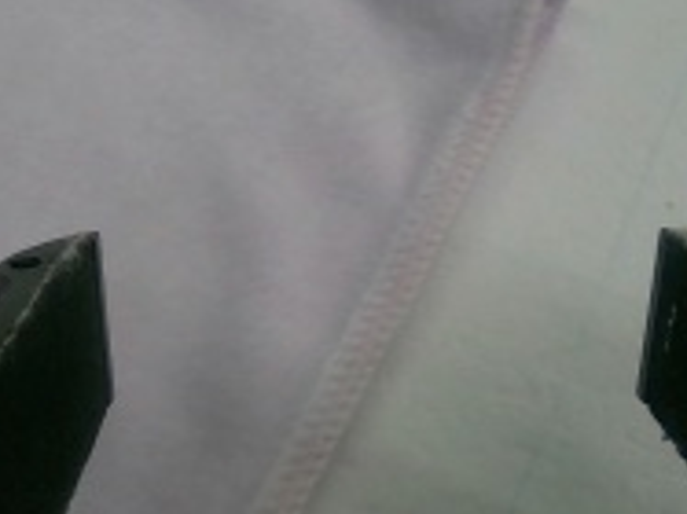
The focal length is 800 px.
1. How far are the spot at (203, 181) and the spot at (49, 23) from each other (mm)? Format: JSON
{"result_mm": 60}
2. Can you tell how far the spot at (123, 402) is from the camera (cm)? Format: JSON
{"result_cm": 12.8}
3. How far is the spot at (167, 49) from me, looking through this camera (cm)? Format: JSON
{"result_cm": 16.9}
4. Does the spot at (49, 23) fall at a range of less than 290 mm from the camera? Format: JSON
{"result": true}
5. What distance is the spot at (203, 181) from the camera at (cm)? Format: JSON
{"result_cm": 15.0}
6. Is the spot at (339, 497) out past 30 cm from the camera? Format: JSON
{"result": false}
